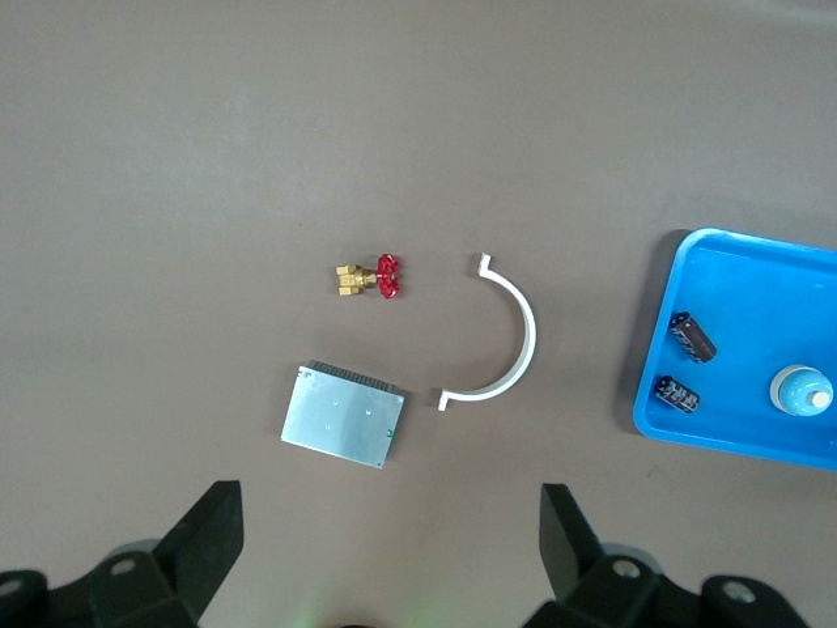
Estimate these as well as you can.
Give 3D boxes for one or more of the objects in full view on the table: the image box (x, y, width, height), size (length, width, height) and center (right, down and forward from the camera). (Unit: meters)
1. brass valve: [336, 254, 64, 46]; [0.070, 0.044, 0.044]; [-0.059, -0.046, 0.596] m

